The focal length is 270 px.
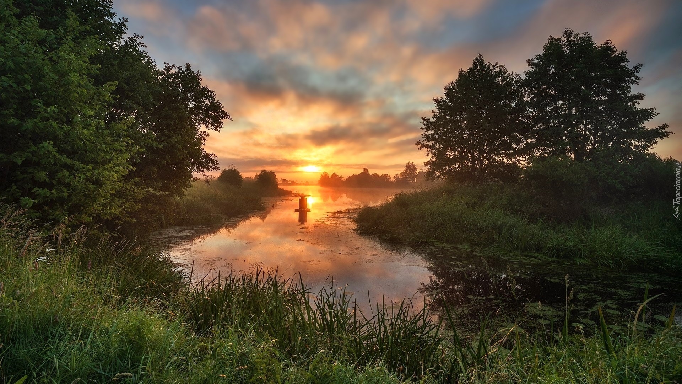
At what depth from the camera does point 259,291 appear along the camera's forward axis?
14.1 feet

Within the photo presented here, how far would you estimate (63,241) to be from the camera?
5.06 meters

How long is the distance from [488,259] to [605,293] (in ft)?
9.23

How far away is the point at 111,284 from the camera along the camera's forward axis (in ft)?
13.3

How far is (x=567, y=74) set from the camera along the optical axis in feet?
51.2

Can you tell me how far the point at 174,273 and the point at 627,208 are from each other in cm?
1674

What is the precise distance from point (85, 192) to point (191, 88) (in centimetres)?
816

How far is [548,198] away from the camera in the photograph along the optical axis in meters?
11.6

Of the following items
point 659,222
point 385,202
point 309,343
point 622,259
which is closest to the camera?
point 309,343

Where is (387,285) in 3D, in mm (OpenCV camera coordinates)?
(1079, 2179, 6344)

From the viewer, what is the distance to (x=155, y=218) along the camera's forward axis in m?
11.2

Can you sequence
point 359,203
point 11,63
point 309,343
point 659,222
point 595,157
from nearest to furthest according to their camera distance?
point 309,343, point 11,63, point 659,222, point 595,157, point 359,203

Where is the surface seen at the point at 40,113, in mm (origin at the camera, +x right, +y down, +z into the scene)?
(-5368, -1406, 4871)

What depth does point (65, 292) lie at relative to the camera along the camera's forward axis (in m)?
2.73

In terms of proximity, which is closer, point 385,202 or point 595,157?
point 595,157

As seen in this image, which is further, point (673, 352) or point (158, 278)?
point (158, 278)

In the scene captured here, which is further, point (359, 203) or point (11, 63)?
point (359, 203)

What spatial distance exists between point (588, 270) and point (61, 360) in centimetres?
1003

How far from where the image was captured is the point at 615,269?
283 inches

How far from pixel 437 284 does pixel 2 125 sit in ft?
29.7

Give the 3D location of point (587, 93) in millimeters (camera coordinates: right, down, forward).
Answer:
(13156, -5245, 14555)

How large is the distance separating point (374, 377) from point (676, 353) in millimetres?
2722

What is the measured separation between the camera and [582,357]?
9.78ft
